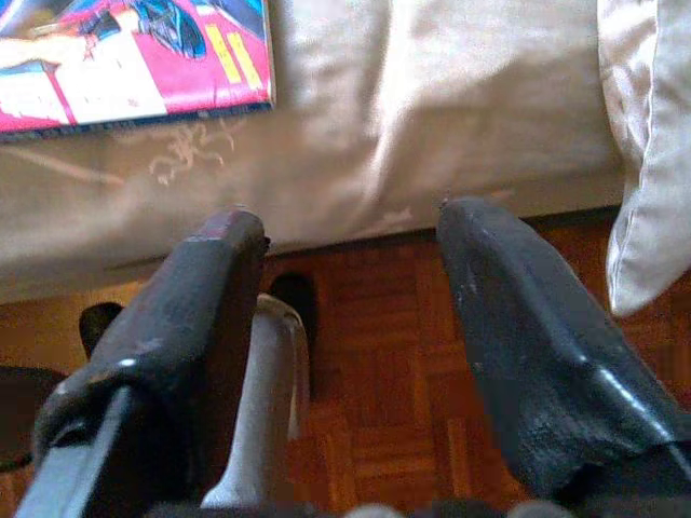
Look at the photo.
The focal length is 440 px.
Could you tell me how far apart pixel x=65, y=144 and the comic book seen at x=131, y=55 really are? Reply in plain English.
Pixel x=65, y=144 and the comic book seen at x=131, y=55 are 0.062 m apart.
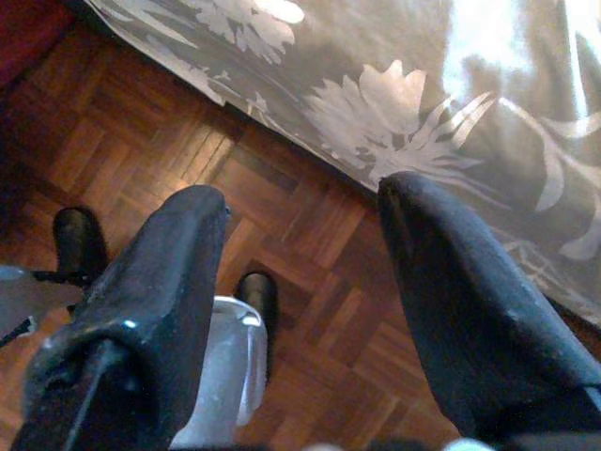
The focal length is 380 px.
Could you tell me how far apart pixel x=338, y=419 and the hanging grey floral bedsheet seen at x=450, y=85 really are? Reply in plain English.
Pixel x=338, y=419 and the hanging grey floral bedsheet seen at x=450, y=85 are 0.604 m apart.
